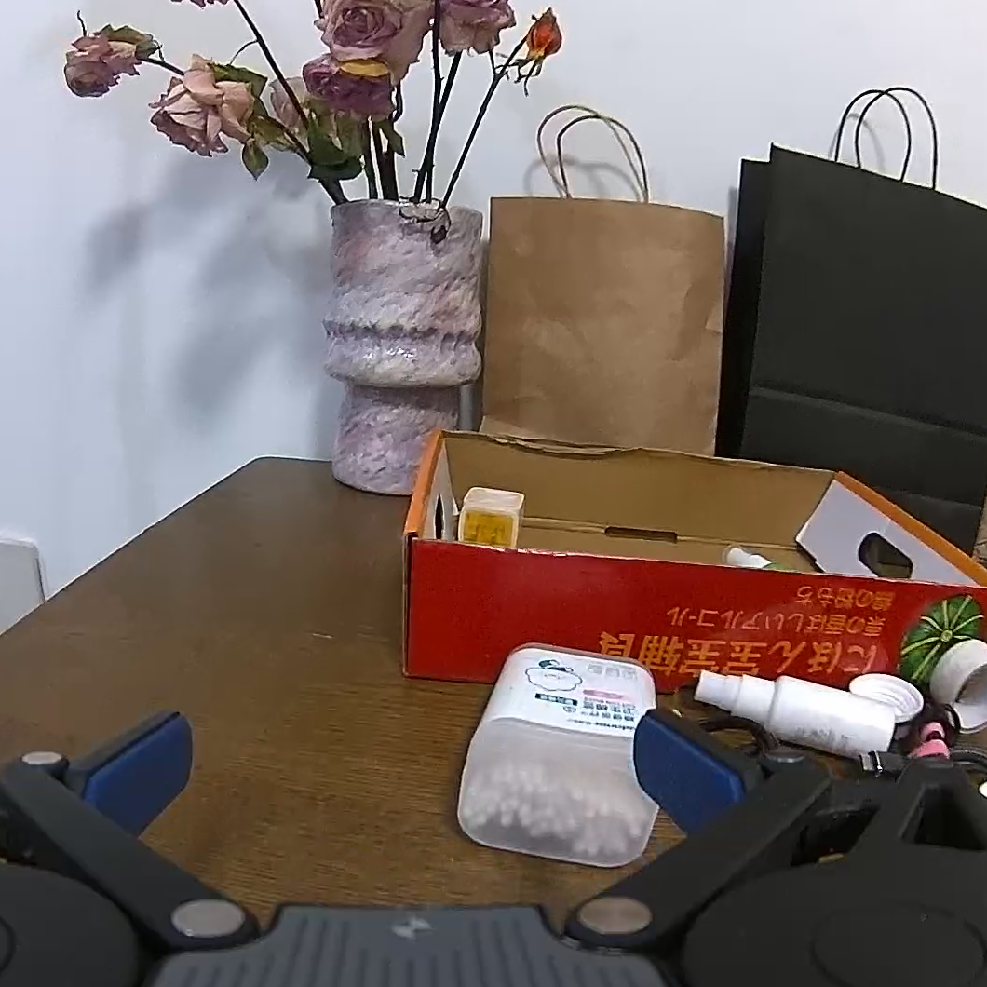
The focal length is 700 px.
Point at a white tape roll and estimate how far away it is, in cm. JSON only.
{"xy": [972, 678], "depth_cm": 28.4}
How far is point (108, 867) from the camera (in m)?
0.065
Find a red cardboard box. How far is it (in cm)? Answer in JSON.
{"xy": [604, 617], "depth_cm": 29.9}
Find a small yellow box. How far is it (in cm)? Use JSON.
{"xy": [491, 516], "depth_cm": 45.9}
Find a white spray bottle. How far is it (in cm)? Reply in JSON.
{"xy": [796, 710], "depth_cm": 26.4}
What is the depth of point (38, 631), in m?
0.337
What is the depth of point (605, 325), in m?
0.541
